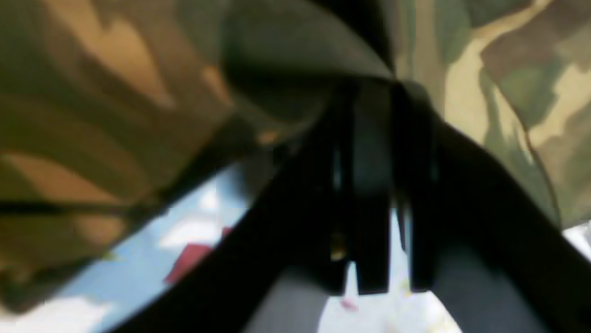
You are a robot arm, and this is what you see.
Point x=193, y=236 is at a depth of 15 cm.
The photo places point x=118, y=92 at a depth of 13 cm.
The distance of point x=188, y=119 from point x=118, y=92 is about 2 cm.
